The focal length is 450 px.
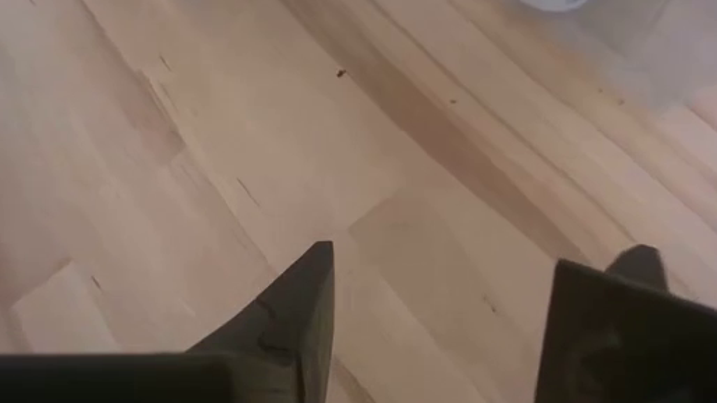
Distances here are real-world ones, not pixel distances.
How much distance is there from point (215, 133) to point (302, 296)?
0.764 feet

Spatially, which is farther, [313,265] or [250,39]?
[250,39]

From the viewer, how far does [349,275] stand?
25.6 centimetres

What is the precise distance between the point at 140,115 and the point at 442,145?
0.648 feet

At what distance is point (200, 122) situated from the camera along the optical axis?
0.29 meters

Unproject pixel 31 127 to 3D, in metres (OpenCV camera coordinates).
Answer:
(-0.219, -0.049, 0.287)

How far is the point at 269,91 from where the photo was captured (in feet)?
0.96

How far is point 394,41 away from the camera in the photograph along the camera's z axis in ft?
1.00

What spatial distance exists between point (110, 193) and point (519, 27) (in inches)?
11.35

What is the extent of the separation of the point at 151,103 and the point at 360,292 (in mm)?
185

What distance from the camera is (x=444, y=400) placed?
0.24 metres

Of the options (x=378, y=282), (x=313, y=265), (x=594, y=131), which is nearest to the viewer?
(x=313, y=265)

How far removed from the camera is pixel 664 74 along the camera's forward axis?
295mm

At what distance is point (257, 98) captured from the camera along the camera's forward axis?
0.29 meters

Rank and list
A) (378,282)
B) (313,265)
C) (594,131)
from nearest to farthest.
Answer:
(313,265)
(378,282)
(594,131)

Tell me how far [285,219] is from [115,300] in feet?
0.35

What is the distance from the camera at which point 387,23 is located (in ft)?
1.01

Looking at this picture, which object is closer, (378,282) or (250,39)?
(378,282)

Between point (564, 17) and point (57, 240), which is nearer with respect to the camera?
point (57, 240)

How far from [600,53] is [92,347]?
358 millimetres

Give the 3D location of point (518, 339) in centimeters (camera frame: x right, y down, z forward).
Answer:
(2.2, 1.9, 6.3)

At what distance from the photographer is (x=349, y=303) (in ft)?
0.82

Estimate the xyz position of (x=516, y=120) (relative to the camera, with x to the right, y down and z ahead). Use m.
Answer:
(0.098, -0.051, 0.286)
